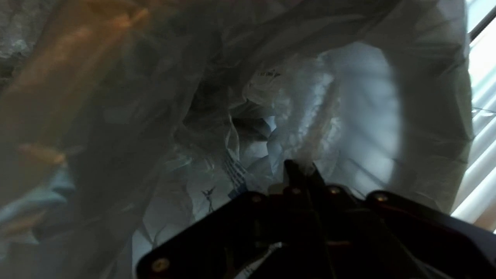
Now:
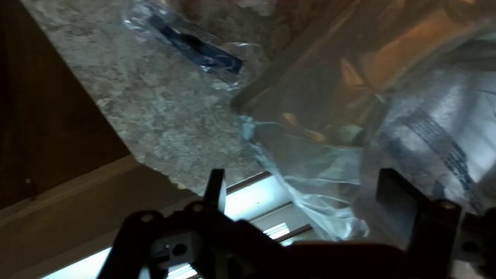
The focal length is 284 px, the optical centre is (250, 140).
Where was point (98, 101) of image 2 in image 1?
out of view
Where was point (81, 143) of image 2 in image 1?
out of view
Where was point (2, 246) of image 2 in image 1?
out of view
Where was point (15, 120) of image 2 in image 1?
out of view
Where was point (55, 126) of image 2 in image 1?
out of view
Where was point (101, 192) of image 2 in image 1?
out of view
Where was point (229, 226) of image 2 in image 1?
on the gripper
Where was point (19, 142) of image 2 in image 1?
out of view
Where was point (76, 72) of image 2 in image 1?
out of view
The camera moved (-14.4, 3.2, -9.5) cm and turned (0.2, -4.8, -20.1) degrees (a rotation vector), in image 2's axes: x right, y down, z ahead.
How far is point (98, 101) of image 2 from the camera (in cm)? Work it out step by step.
Match in image 1: out of view, so can't triangulate
Depth by eye ~ 40.8 cm
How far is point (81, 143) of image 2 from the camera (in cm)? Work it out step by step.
Match in image 1: out of view, so can't triangulate
Depth by eye ~ 101.4 cm
